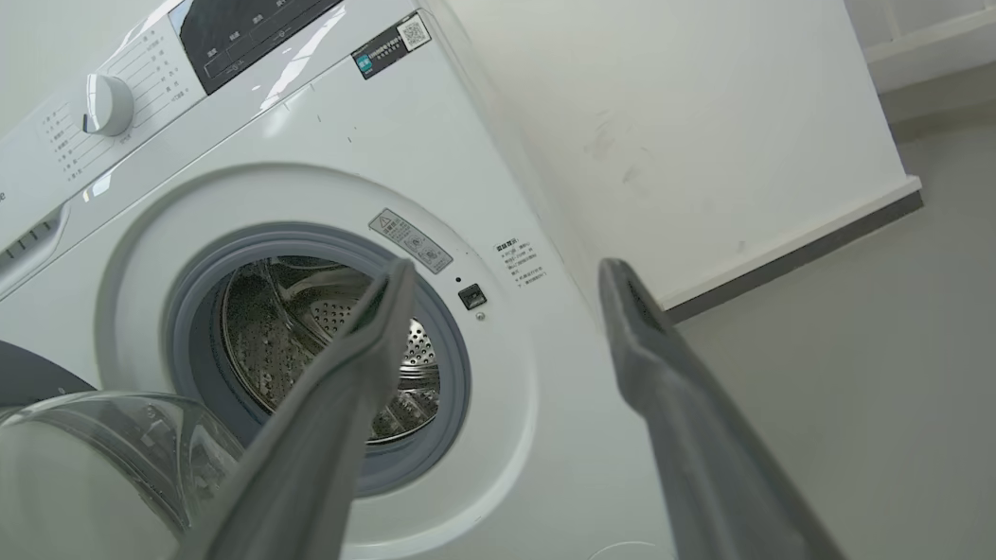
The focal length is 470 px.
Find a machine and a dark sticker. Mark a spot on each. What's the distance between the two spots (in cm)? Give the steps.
Machine: at (325, 148), depth ≈ 41.7 cm
Dark sticker: at (390, 43), depth ≈ 38.8 cm
Difference in the image plane ≈ 10.4 cm
Depth difference = 41.7 - 38.8 = 2.9 cm
Straight-line distance = √(difference in the image plane² + depth difference²) = √(10.4² + 2.9²) = 10.8 cm
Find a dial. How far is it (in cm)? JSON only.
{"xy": [107, 103], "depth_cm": 41.1}
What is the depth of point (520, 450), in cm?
51.9
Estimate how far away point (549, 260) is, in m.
0.435
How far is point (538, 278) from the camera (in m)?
0.442
